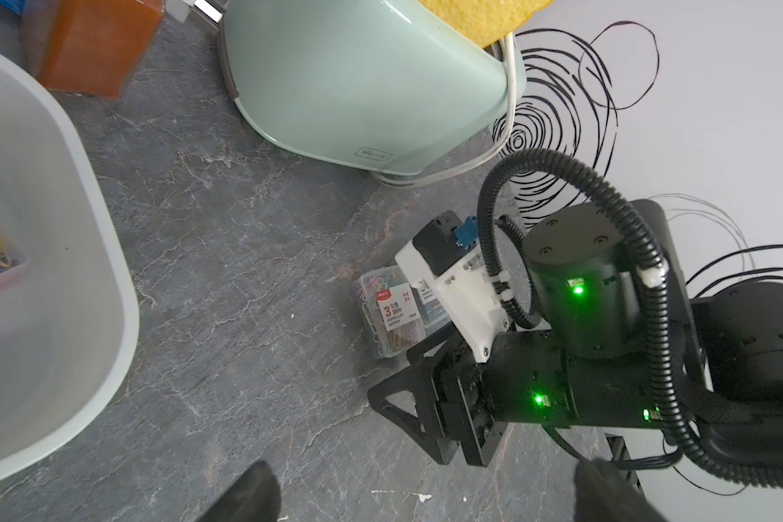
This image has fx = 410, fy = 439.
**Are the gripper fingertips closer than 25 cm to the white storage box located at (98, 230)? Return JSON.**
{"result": true}

